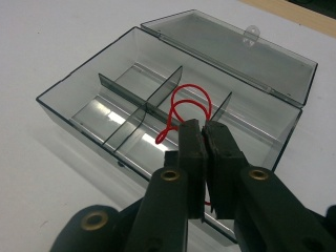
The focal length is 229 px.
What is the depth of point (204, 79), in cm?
24.4
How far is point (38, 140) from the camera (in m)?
0.21
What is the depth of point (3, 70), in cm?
25.4
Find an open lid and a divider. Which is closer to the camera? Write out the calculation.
Open lid: pixel (232, 49), depth ≈ 29.2 cm
Divider: pixel (161, 92), depth ≈ 22.5 cm
Compare the depths: 22.5 < 29.2
Answer: divider
